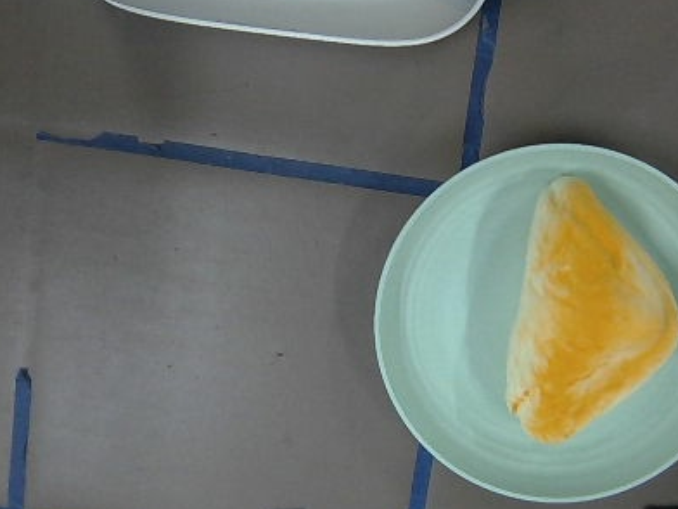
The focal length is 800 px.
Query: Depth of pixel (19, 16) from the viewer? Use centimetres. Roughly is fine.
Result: 47 cm
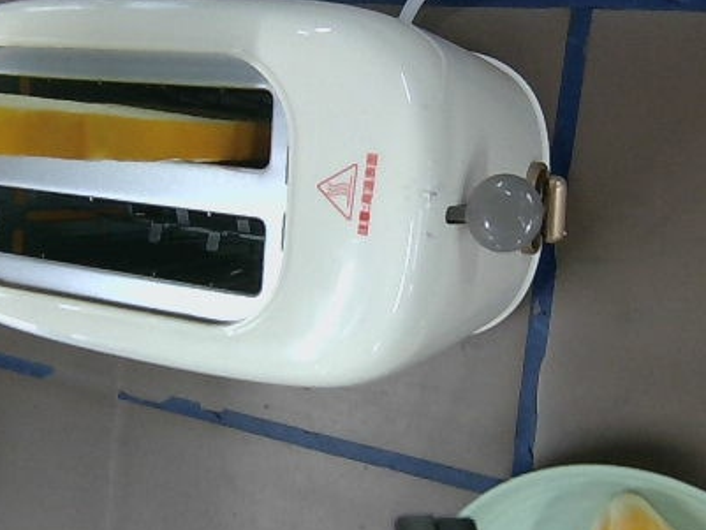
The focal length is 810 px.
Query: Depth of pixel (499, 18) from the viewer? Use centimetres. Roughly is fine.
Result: 39 cm
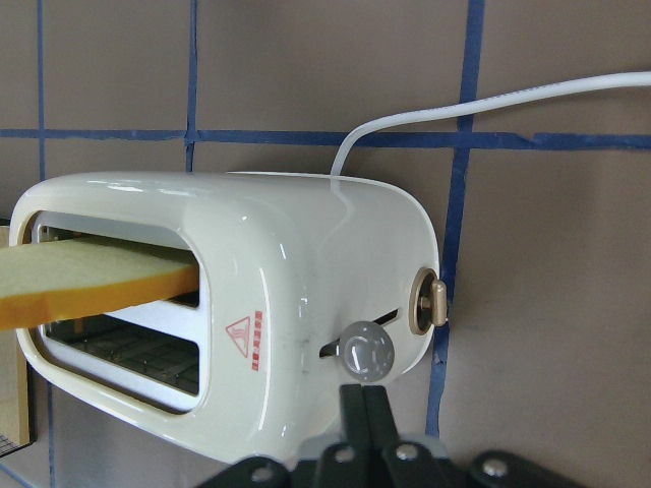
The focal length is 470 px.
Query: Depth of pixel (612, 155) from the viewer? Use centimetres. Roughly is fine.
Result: 26 cm
